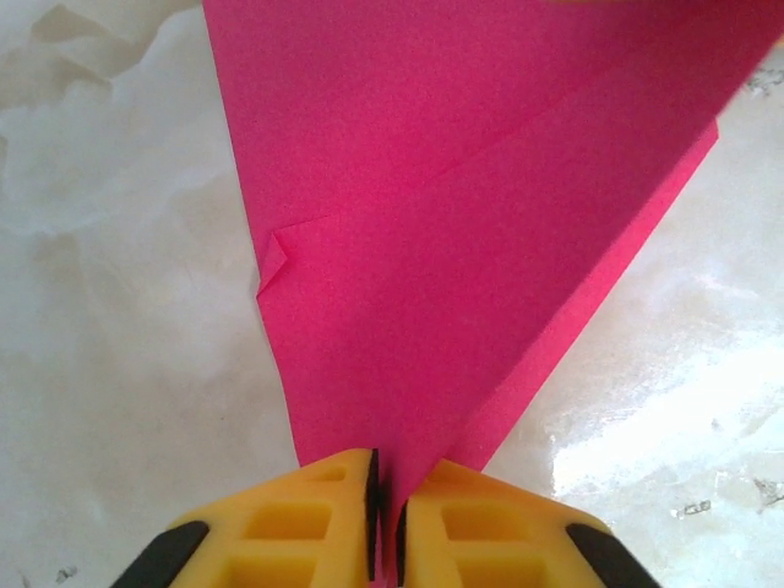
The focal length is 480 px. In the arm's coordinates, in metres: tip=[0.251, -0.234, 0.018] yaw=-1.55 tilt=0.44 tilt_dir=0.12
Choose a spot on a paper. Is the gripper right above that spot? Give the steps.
Paper: pixel (466, 184)
Where the gripper would land: (389, 460)
Error right in the image ≈ 0.014 m
Error up in the image ≈ 0.056 m
Image right, in the arm's axes = (cos(yaw), sin(yaw)) = (cos(-1.55), sin(-1.55)) = (0.021, -1.000)
Image up, in the arm's axes = (-sin(yaw), cos(yaw)) = (1.000, 0.021)
Move = error right * image right + error up * image up = 0.014 * (0.021, -1.000) + 0.056 * (1.000, 0.021) = (0.056, -0.013) m
Target = tip + move = (0.251, -0.234) + (0.056, -0.013) = (0.307, -0.247) m
Length of the move = sqrt(0.056^2 + (-0.013)^2) = 0.057 m
Lined up (within 0.02 m)? 0.057 >= 0.02, so no
